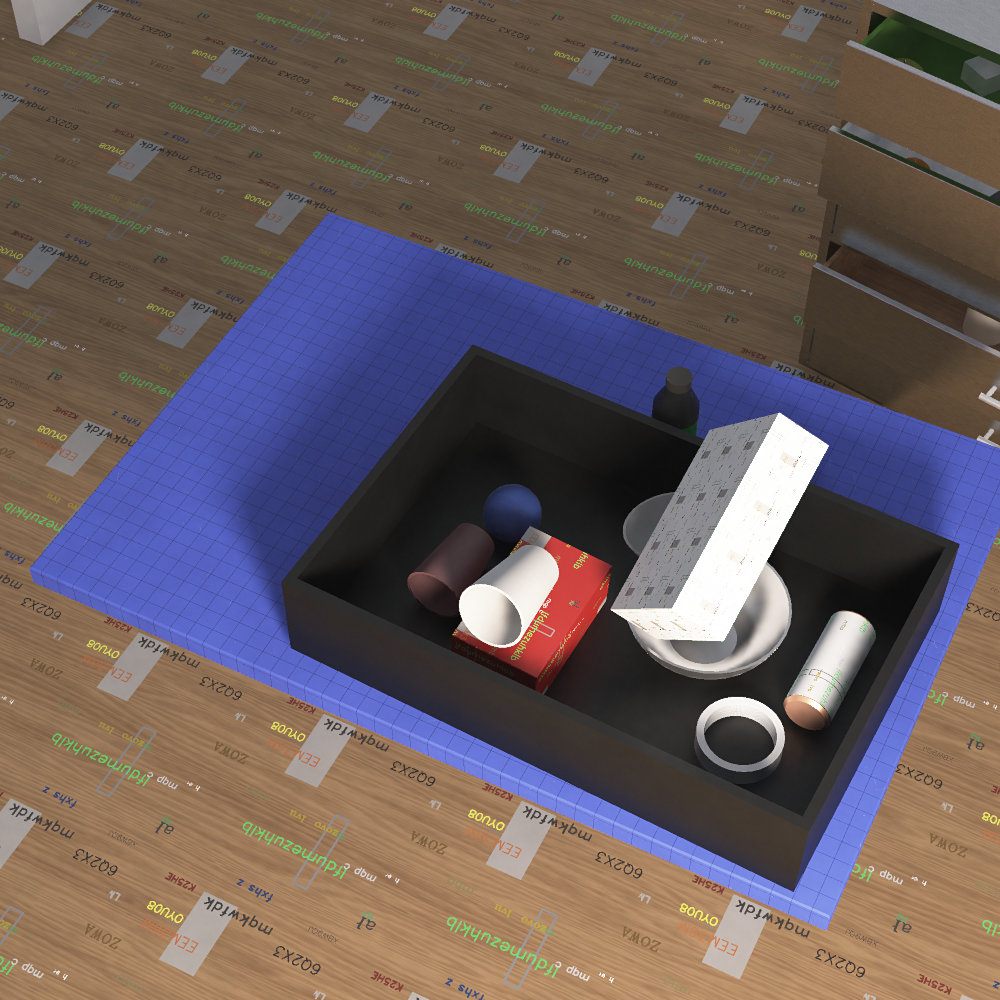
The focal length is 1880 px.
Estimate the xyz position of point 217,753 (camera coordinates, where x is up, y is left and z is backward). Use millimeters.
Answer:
(-383, 427, -2843)

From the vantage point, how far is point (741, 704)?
6.516 feet

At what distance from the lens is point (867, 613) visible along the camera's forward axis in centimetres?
209.0

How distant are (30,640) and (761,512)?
1.533 metres

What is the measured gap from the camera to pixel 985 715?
2890 millimetres

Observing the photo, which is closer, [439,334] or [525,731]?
[525,731]

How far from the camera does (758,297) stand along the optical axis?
3.476m

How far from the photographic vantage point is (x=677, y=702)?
6.608 feet

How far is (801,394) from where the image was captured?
2306 mm

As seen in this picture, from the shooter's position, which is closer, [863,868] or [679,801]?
[679,801]

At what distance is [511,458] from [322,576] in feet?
1.042

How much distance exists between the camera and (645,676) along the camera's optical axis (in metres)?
2.035

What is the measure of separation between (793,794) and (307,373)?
0.808 m

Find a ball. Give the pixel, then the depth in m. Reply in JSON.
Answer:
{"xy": [511, 512], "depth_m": 2.105}

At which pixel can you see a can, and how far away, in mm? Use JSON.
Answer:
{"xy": [830, 670], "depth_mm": 1977}

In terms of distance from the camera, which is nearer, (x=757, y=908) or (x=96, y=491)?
(x=96, y=491)

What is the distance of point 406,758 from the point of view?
283.8 cm

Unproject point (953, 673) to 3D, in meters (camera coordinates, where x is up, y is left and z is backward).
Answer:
(-0.271, -0.709, -2.940)

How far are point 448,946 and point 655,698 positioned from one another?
2.578 ft
